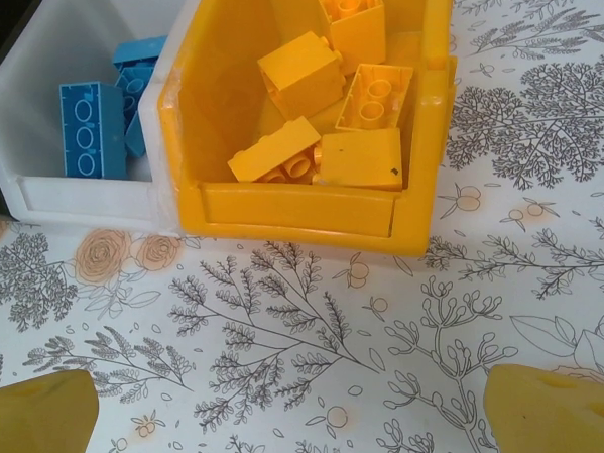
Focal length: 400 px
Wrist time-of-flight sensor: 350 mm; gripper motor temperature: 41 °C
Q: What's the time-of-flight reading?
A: 350 mm.
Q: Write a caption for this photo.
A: Toy bricks sorted by colour into a yellow bin and a white bin on a surface with a botanical print.
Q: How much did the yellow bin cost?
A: Can't tell from the photo.
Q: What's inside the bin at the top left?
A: Blue toy bricks.
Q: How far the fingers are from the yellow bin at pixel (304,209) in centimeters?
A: 9.8 cm
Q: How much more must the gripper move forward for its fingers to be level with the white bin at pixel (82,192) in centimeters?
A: 13.8 cm
